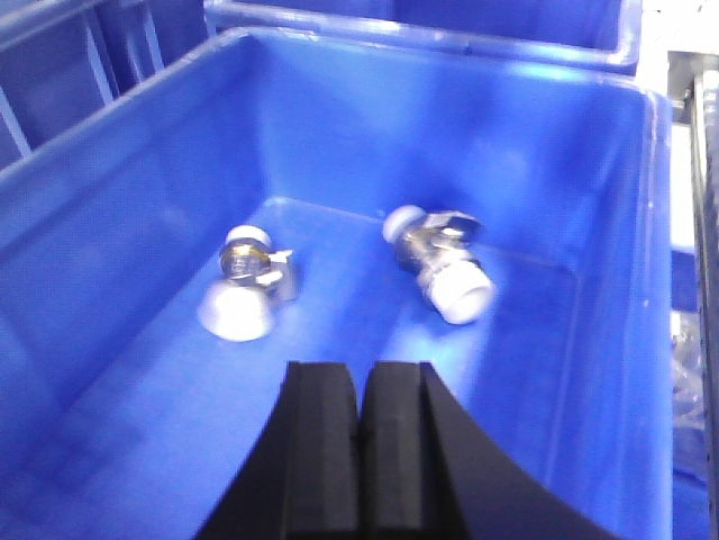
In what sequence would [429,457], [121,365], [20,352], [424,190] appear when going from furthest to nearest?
[424,190] > [121,365] > [20,352] > [429,457]

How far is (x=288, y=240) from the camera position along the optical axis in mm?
468

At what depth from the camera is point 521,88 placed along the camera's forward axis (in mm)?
370

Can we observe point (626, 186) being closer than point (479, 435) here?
No

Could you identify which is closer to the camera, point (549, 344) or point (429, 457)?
point (429, 457)

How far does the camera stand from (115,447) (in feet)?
1.056

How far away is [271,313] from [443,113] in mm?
192

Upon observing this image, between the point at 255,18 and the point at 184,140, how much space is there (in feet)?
0.694

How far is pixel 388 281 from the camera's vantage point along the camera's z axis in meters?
0.431

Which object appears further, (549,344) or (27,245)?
(549,344)

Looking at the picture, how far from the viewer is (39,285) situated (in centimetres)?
30.0

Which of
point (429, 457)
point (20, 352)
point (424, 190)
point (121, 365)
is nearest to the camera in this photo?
point (429, 457)

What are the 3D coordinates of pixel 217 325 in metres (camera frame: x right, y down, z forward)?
(-0.097, 0.050, 0.377)

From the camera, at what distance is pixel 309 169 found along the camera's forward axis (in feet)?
1.589

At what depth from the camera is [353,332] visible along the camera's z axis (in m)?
0.391

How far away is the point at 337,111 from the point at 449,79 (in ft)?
0.309

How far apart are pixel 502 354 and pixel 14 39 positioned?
17.44 inches

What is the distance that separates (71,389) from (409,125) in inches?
11.51

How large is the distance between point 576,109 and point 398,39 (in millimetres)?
161

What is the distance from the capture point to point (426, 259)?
39.6 centimetres

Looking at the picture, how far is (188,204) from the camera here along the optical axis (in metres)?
0.396

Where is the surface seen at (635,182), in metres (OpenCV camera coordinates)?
(0.179, -0.045, 0.363)

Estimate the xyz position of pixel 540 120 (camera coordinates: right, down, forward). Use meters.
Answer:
(0.123, -0.089, 0.378)
